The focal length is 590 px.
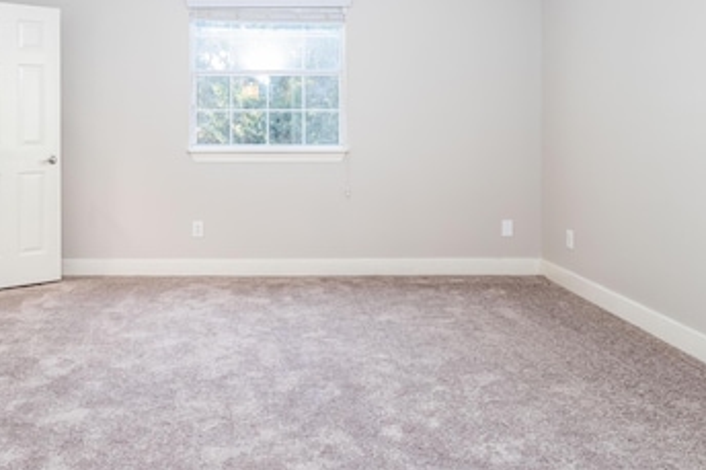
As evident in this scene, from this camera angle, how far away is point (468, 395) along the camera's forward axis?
8.23ft

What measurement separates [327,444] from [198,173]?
292 centimetres

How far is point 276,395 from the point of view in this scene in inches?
96.0

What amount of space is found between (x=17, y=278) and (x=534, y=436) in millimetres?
3533

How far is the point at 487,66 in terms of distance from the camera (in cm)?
464

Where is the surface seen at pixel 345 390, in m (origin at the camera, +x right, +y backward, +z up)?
(-0.04, -2.51, -0.64)

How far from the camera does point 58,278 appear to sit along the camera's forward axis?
422 cm

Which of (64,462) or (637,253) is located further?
(637,253)

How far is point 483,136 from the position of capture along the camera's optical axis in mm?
4692

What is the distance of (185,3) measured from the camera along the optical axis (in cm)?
431

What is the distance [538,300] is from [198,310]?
7.22ft

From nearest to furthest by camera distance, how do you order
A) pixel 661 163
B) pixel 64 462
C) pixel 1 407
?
pixel 64 462 → pixel 1 407 → pixel 661 163

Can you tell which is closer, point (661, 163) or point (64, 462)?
point (64, 462)

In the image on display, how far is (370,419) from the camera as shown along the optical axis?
2254 mm

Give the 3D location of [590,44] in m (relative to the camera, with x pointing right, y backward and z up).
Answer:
(1.52, -3.95, 1.26)

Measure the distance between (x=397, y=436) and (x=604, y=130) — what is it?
2598 mm

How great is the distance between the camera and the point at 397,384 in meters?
2.59

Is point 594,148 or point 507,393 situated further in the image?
point 594,148

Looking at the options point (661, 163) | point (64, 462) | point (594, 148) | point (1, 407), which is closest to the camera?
point (64, 462)

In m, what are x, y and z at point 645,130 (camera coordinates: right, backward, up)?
(1.60, -3.43, 0.59)

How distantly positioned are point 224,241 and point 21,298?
1495 millimetres

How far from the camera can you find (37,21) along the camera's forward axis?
3.90 meters

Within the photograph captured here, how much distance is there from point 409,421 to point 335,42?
318 cm
